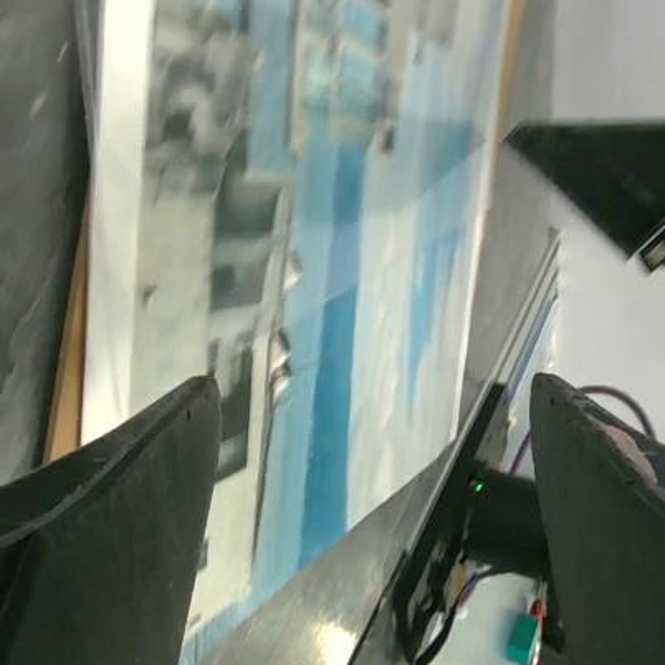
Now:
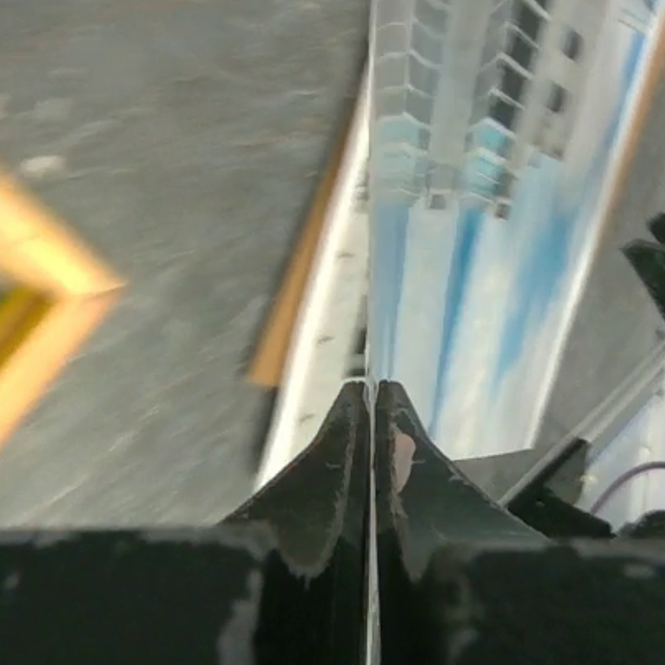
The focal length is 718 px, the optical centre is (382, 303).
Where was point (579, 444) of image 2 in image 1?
[498, 390]
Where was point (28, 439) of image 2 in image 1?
out of view
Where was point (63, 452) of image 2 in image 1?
out of view
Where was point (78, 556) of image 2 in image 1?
on the gripper
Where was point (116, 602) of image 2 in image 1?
on the gripper
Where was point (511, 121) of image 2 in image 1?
out of view
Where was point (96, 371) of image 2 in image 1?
out of view
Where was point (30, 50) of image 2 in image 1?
out of view
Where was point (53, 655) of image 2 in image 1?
on the gripper
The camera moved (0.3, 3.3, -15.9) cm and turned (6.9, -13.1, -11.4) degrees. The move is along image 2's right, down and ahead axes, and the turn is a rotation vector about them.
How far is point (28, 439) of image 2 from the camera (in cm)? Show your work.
Same point in image 1: out of view, so can't triangulate
Depth by eye ≈ 24.7 cm
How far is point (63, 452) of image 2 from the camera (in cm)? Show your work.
Same point in image 1: out of view, so can't triangulate
Depth by eye ≈ 25.9 cm
